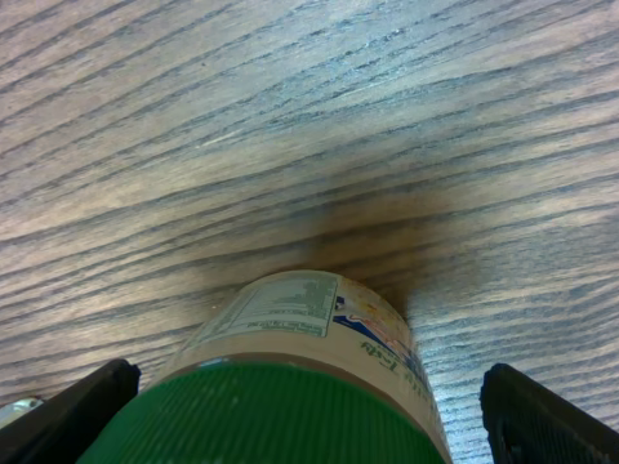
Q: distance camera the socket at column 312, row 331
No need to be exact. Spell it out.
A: not in frame
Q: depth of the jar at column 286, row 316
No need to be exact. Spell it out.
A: nine centimetres
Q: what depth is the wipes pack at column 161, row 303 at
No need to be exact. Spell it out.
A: no wipes pack visible
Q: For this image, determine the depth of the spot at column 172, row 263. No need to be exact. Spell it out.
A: thirteen centimetres
